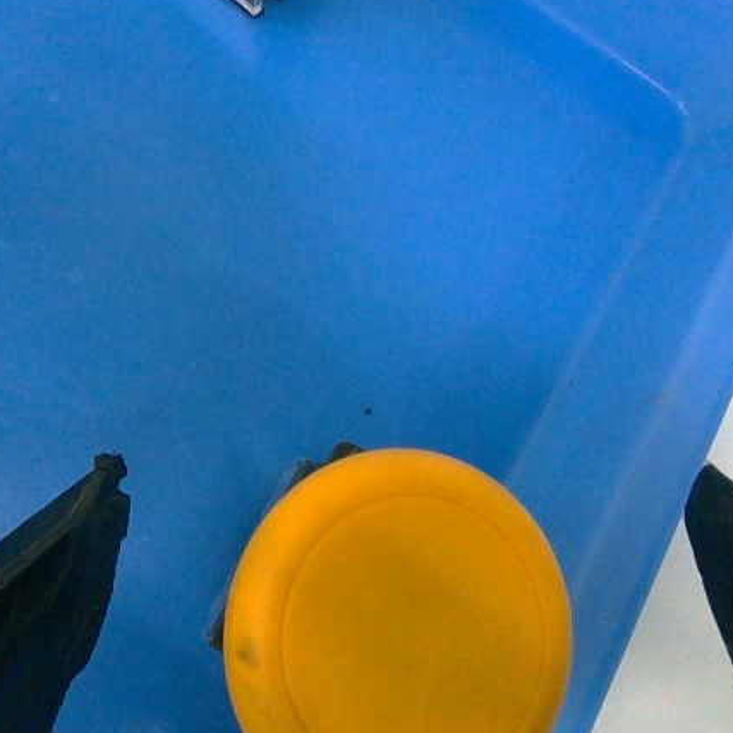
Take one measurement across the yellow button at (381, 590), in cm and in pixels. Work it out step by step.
True size ≈ 3.7 cm
Opposite edges: (229, 590), (567, 590)
Size in pixels = 567 - 229 = 338 px
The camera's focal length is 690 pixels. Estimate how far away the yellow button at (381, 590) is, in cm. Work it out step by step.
Depth = focal length × true size / size in pixels = 690 × 3.7 / 338 = 7.6 cm
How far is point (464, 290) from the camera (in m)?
0.163
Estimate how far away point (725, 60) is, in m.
0.175
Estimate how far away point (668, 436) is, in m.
0.132
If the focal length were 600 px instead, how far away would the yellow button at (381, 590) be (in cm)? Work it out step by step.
Depth = focal length × true size / size in pixels = 600 × 3.7 / 338 = 6.6 cm
